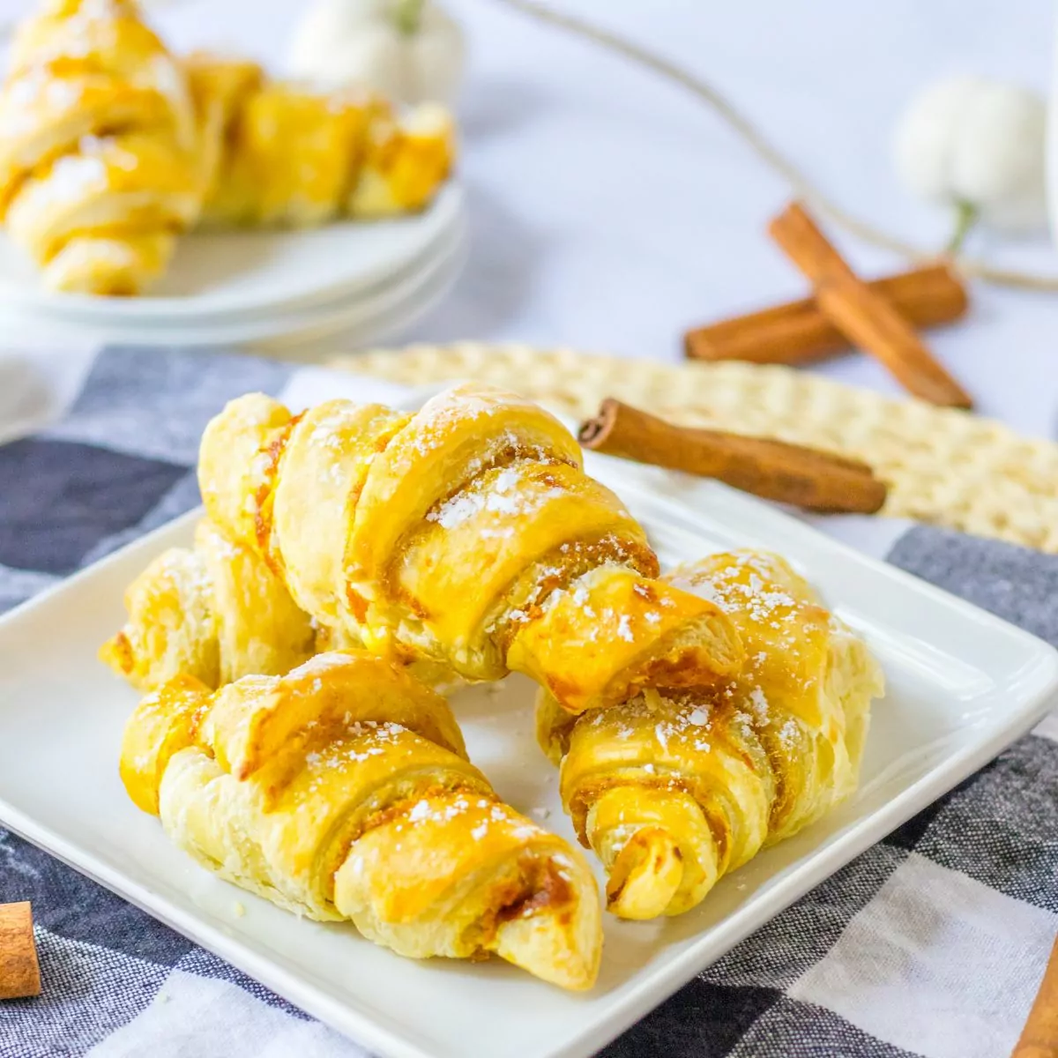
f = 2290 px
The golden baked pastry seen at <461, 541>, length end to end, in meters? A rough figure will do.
Tip to tip, the golden baked pastry seen at <461, 541> measures about 0.11 m.

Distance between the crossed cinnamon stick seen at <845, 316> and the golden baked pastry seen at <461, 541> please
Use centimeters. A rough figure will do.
A string stretched from the crossed cinnamon stick seen at <845, 316> to the golden baked pastry seen at <461, 541> would measure 29 cm.

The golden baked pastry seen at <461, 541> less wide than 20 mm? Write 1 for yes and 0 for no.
0

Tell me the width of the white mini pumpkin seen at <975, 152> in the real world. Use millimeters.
In reality, the white mini pumpkin seen at <975, 152> is 56 mm wide.

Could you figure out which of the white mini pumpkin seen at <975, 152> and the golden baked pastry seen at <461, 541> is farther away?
Seen from the camera, of the white mini pumpkin seen at <975, 152> and the golden baked pastry seen at <461, 541> the further one is the white mini pumpkin.

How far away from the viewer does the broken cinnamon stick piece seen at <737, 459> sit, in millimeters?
From the lens, the broken cinnamon stick piece seen at <737, 459> is about 536 mm away.

